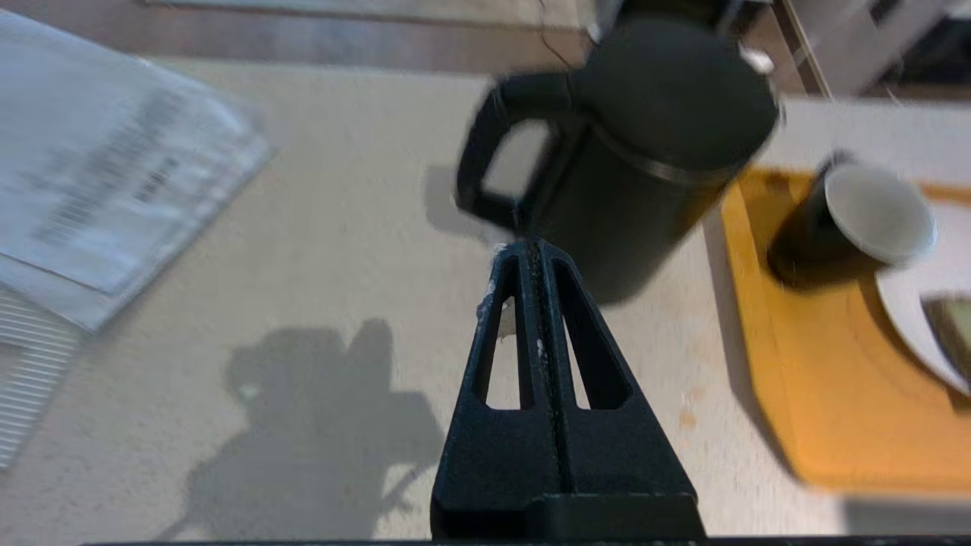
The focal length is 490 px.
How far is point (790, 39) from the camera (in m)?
1.878
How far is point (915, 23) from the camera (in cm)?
140.6
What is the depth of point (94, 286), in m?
0.370
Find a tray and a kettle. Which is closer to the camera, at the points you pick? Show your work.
Tray: pixel (868, 418), depth ≈ 40.7 cm
Kettle: pixel (658, 116), depth ≈ 26.9 cm
Comparison: 26.9 < 40.7
Answer: kettle
